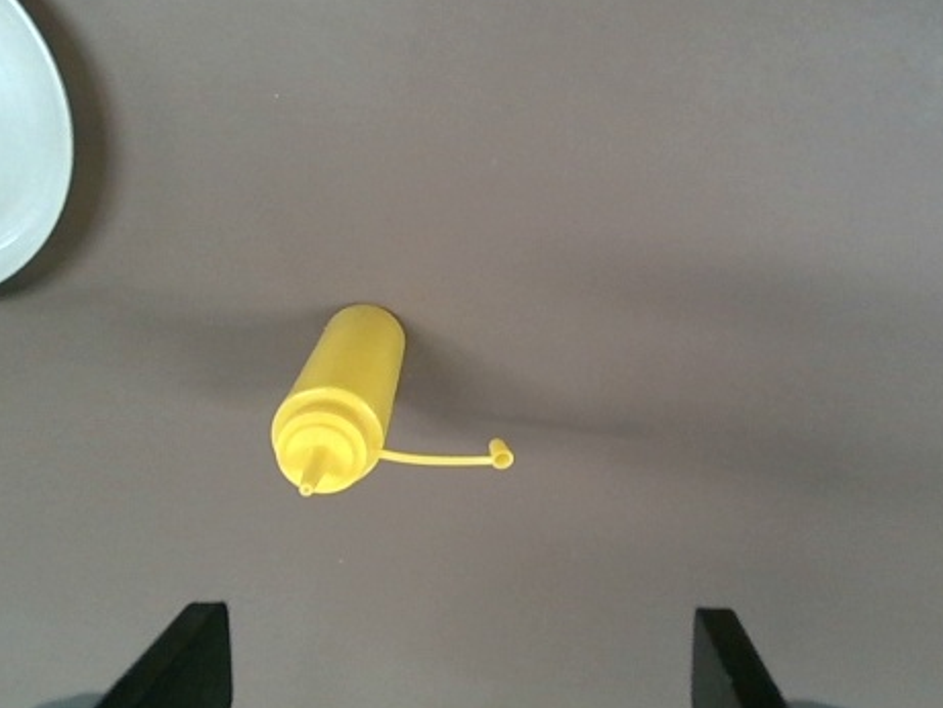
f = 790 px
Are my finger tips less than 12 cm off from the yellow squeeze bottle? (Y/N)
N
